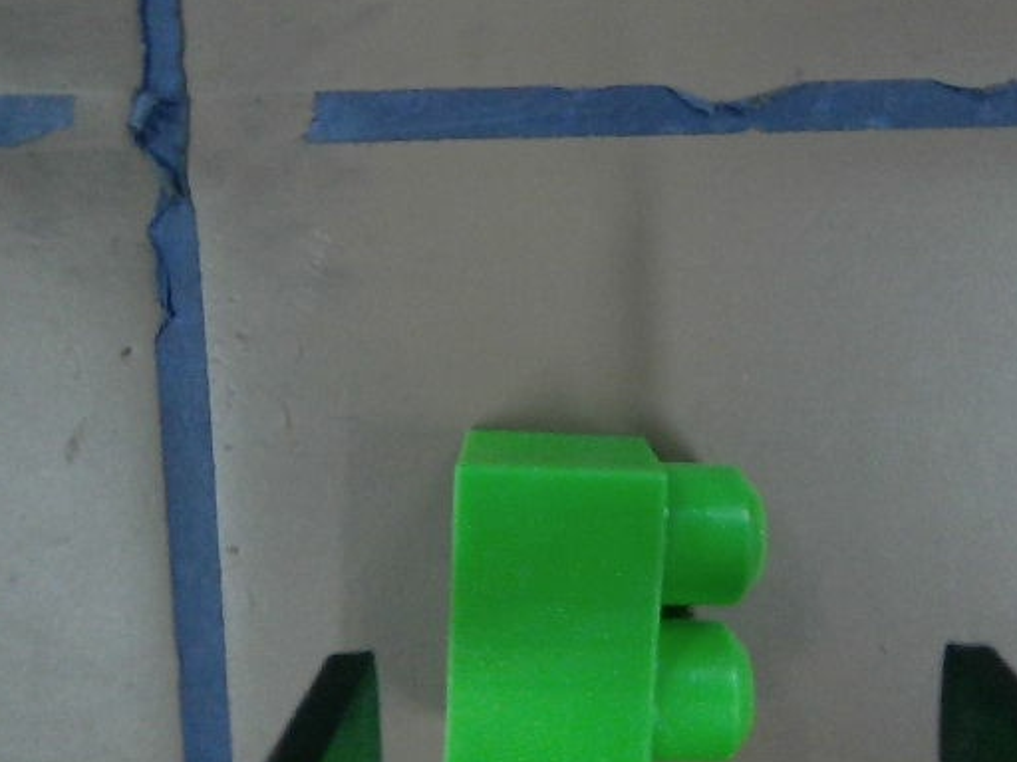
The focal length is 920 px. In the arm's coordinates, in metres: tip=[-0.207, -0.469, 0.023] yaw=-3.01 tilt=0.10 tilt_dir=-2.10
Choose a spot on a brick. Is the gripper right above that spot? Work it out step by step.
Brick: at (561, 645)
Spot straight below the gripper: (650, 660)
Error right in the image ≈ -0.017 m
Error up in the image ≈ 0.003 m
Image right, in the arm's axes = (cos(yaw), sin(yaw)) = (cos(-3.01), sin(-3.01)) = (-0.991, -0.131)
Image up, in the arm's axes = (-sin(yaw), cos(yaw)) = (0.131, -0.991)
Move = error right × image right + error up × image up = -0.017 × (-0.991, -0.131) + 0.003 × (0.131, -0.991) = (0.017, -0.001) m
Goal = tip + move = (-0.207, -0.469) + (0.017, -0.001) = (-0.190, -0.470) m
Distance to move = √(0.017² + (-0.001)²) = 0.017 m
Lined up (within 0.02 m)? 0.017 < 0.02, so yes
